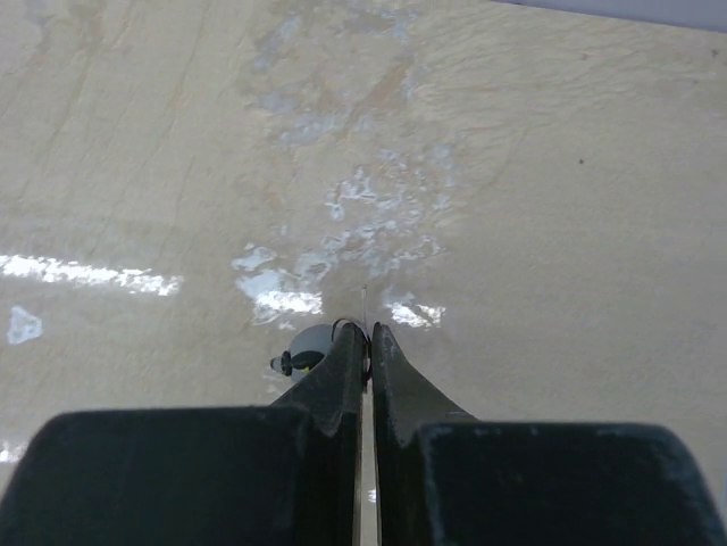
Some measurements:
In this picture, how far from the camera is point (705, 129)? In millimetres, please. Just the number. 219
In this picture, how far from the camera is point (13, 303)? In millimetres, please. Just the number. 202
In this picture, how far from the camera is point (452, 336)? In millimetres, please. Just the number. 211
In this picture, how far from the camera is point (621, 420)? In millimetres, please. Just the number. 214
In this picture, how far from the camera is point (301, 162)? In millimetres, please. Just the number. 209
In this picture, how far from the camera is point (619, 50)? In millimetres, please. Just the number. 218
